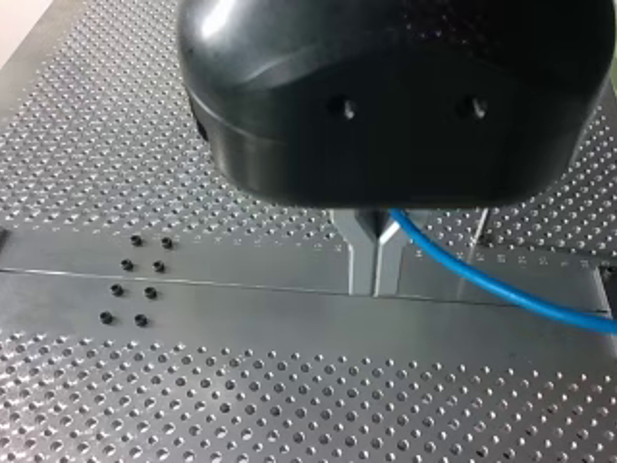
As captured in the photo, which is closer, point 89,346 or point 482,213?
point 89,346

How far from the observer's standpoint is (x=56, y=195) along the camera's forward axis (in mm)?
626

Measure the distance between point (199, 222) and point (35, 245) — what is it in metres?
0.156

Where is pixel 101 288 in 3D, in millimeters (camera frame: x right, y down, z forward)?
(-189, 52, 544)

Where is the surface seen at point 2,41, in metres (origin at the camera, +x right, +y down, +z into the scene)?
(-0.890, -0.553, 1.769)

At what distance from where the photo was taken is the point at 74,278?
1.811 ft

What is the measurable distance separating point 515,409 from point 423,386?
74mm

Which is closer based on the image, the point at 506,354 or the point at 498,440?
the point at 498,440

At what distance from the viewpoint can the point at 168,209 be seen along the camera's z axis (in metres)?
0.613

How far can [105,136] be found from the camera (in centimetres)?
69.2

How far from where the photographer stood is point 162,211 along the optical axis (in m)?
0.610

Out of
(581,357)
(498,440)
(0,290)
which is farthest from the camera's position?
(0,290)

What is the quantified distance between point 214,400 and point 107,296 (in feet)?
0.490

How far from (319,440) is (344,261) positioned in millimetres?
180

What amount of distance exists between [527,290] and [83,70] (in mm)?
609

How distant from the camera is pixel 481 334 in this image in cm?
50.7

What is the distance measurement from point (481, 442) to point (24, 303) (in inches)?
16.05

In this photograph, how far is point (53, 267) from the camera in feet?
1.842

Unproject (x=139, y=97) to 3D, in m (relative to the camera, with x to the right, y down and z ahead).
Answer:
(-0.208, -0.166, 0.742)

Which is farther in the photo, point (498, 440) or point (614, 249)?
point (614, 249)

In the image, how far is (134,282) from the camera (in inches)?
21.57

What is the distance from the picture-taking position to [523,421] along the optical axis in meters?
0.452

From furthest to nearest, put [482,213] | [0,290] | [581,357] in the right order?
[482,213] → [0,290] → [581,357]
